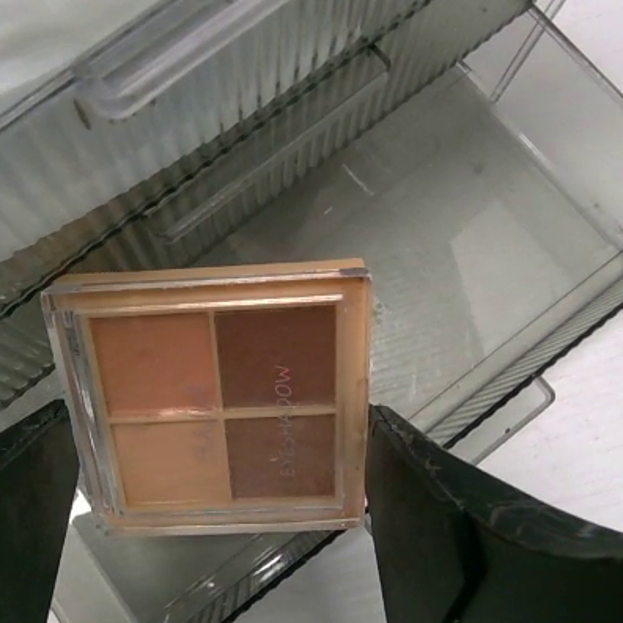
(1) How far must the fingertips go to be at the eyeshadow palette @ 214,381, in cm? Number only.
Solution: 2.0
